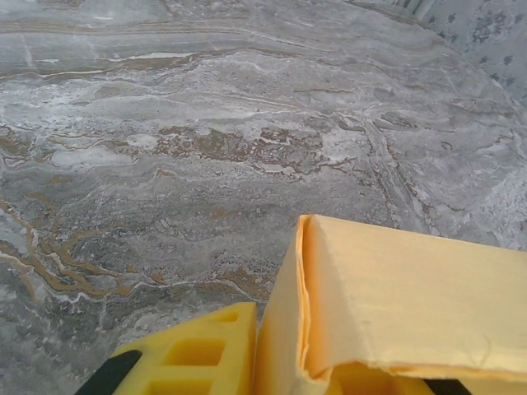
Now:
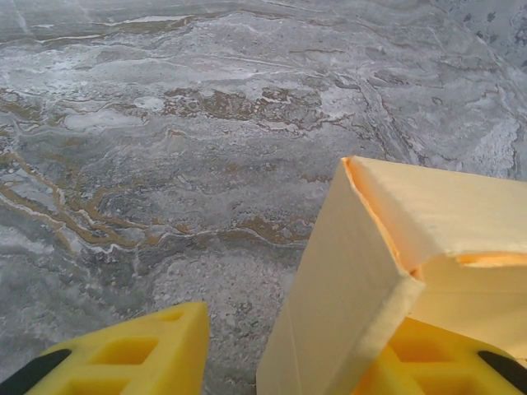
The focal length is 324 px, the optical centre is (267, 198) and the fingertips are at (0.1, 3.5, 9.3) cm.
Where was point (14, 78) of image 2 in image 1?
[9, 112]
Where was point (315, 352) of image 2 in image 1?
out of view
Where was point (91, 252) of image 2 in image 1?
[56, 301]
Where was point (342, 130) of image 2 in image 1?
[341, 175]
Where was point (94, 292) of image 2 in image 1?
[51, 347]
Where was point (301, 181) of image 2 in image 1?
[292, 229]
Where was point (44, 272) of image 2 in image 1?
[1, 322]
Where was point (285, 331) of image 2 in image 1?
out of view
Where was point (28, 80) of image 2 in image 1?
[23, 114]
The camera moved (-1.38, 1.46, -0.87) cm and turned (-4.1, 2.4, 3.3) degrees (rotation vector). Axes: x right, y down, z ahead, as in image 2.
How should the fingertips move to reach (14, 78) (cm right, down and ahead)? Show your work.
Same point in image 1: (9, 112)
Lens distortion: small
With the camera's turn undone = (9, 112) rotated by (4.1, -2.4, -3.3) degrees = (-25, 99)
Disparity in x = -25 - 14 = -39 px
Pixels from centre = -25 - 267 = -292 px
Depth = (focal length × move right - pixels from centre × move ahead) / disparity = (324 × (-1.38) - (-292) × (-0.87)) / (-39) = (-447.12 - 254.04) / (-39) = -701.16 / (-39) = 18.0 cm
Right of the camera ≈ -14.3 cm
Down from the camera ≈ -6.7 cm
Offset = (right, down, depth) - fingertips = (-14.3, -6.7, 18.0) - (0.1, 3.5, 9.3) = (-14.4, -10.2, 8.7) cm
Between the fingers? no
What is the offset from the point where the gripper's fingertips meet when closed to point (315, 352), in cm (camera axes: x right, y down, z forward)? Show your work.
Same point in image 1: out of view, so can't triangulate
Estimated depth ≈ 7.8 cm
Right of the camera = (x - centre x) × depth / focal length = (315 - 267) × 7.8 / 324 = 1.2 cm
Down from the camera = (y - centre y) × depth / focal length = (352 - 198) × 7.8 / 324 = 3.7 cm
Offset = (right, down, depth) - fingertips = (1.2, 3.7, 7.8) - (0.1, 3.5, 9.3) = (1.1, 0.2, -1.5) cm
Between the fingers? yes
